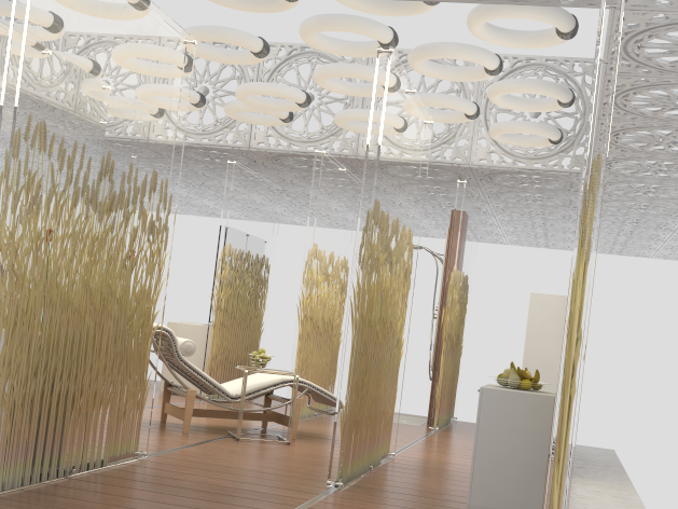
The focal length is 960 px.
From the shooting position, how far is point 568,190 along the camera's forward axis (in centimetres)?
1090

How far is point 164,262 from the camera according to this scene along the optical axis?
585cm

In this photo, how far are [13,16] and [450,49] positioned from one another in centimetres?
359

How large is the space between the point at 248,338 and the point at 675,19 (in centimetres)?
717

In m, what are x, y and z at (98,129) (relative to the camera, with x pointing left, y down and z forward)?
(1.22, -0.63, 4.94)

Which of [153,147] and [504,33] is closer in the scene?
[153,147]

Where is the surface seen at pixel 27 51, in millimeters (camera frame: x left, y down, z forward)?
(1360, -884, 4272)

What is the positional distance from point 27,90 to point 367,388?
2.74m

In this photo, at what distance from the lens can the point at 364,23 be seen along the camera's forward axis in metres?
6.75

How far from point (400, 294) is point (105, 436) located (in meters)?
2.39

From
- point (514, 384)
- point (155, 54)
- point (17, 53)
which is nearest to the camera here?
point (17, 53)

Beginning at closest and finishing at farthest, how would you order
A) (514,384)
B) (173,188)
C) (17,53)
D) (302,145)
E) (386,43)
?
(17,53) < (514,384) < (173,188) < (386,43) < (302,145)

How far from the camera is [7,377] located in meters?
4.31

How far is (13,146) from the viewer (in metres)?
4.22

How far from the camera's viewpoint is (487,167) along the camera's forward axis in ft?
33.2

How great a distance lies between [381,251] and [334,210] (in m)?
3.86

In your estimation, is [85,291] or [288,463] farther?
[288,463]

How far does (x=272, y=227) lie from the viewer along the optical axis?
39.0ft

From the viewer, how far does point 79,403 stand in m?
4.96

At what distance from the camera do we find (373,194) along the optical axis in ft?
18.4

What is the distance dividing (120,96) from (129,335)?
1341 millimetres

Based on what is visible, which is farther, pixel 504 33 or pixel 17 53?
pixel 504 33

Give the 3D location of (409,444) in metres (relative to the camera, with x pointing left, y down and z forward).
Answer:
(-0.61, 1.66, 8.26)
